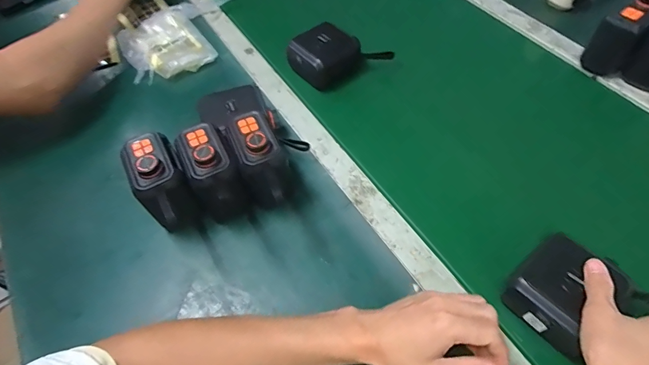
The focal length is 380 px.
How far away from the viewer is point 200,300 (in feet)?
1.427

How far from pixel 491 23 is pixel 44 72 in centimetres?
79.0

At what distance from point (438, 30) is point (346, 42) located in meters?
0.361

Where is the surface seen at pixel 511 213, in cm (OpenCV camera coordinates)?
(37.8, 6.3, 76.5)

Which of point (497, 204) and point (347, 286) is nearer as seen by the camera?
point (347, 286)

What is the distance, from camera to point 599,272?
347 mm

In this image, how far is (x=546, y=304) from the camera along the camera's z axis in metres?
0.358

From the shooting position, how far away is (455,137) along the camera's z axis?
0.803 metres

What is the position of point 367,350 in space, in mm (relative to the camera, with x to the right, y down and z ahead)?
(38, 150, 338)

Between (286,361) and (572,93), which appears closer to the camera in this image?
(286,361)

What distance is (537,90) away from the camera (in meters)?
0.719

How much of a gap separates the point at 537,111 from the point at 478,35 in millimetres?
202

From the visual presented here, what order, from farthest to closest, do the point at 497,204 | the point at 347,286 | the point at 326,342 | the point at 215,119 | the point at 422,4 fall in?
the point at 422,4 > the point at 497,204 > the point at 215,119 > the point at 347,286 > the point at 326,342

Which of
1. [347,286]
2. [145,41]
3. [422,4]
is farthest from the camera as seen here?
[422,4]

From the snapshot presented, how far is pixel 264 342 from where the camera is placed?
34.5cm

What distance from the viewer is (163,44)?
645 millimetres

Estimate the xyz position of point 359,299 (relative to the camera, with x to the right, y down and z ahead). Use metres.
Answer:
(0.038, 0.127, 0.411)

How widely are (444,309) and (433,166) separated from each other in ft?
1.736

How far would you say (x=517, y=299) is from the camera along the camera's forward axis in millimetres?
381

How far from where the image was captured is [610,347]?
292 mm

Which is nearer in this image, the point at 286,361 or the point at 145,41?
the point at 286,361

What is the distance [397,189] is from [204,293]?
20.64 inches

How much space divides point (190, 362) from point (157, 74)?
1.539ft
